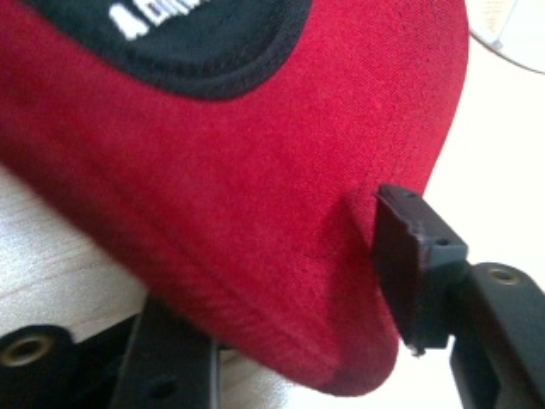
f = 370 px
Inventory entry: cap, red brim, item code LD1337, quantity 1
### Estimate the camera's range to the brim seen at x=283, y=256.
about 9.6 cm

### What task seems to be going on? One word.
Grasping

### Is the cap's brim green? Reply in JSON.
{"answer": "no"}

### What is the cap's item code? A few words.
Item code LD1337

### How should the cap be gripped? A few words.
Gently, without creasing the brim

